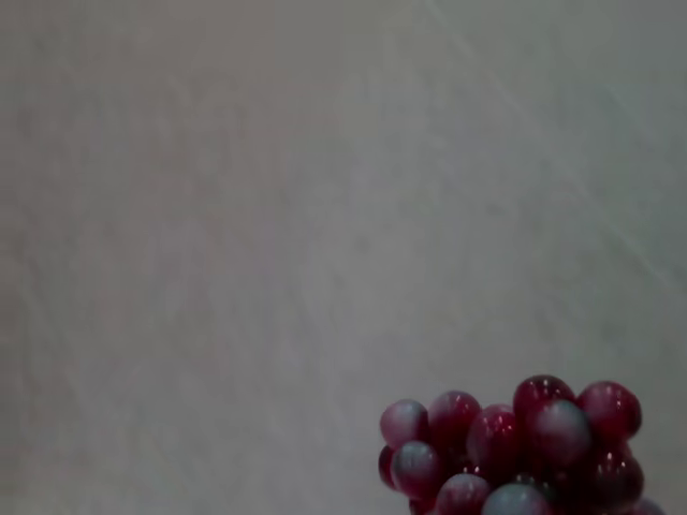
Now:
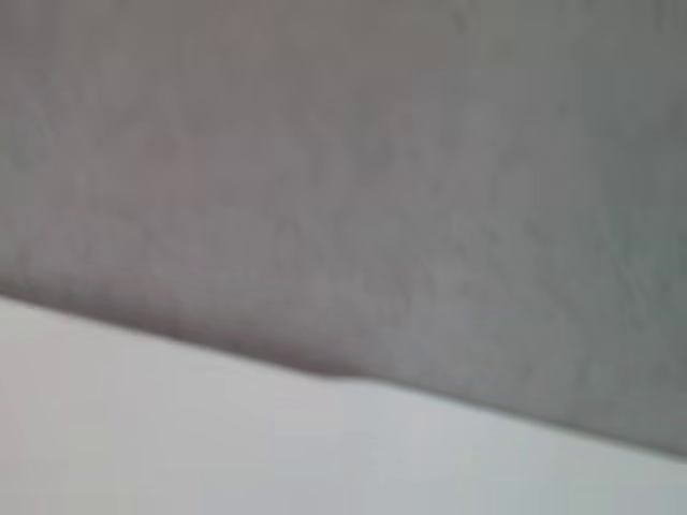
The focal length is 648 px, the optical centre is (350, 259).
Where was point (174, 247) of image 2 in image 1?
out of view
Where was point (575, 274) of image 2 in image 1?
out of view
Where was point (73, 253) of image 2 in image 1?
out of view
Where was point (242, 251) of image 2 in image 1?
out of view
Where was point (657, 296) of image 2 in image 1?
out of view
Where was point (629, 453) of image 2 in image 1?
out of view
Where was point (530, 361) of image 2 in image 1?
out of view
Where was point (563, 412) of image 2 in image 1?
out of view
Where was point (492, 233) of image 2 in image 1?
out of view
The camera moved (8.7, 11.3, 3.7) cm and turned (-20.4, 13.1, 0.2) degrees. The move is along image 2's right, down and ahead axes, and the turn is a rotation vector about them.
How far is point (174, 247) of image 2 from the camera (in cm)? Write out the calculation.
Same point in image 1: out of view, so can't triangulate
Estimated depth ≈ 61.4 cm
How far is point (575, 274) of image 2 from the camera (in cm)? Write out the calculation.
Same point in image 1: out of view, so can't triangulate
Estimated depth ≈ 53.4 cm
